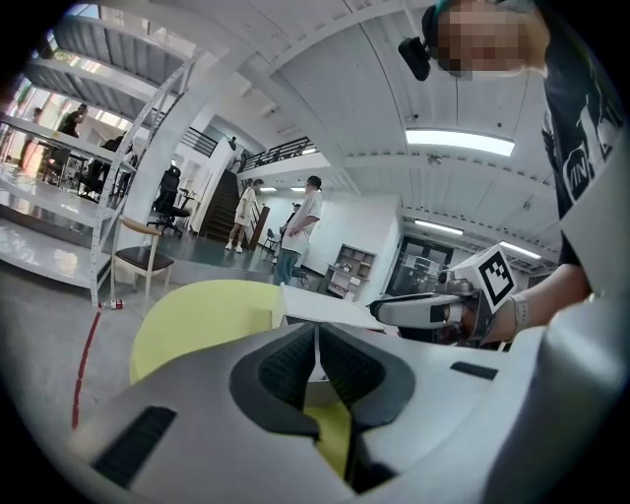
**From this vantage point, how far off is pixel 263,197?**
Maybe 5.338 metres.

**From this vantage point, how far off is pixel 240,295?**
Maybe 0.377 metres.

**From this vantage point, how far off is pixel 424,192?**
Maybe 2.610 metres.

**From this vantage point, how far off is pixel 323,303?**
Maybe 0.336 metres.

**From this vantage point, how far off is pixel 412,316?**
Maybe 0.143 metres.

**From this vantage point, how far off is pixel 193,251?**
Maybe 1.728 metres.

